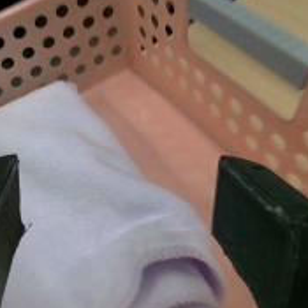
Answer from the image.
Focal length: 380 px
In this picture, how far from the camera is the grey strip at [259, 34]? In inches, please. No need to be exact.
7 in
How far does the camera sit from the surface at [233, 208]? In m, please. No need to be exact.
0.09 m
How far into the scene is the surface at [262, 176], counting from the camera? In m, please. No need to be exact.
0.09 m
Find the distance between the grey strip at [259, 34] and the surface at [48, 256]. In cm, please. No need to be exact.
14 cm
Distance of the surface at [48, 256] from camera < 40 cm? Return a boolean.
true
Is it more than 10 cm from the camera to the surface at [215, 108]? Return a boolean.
true
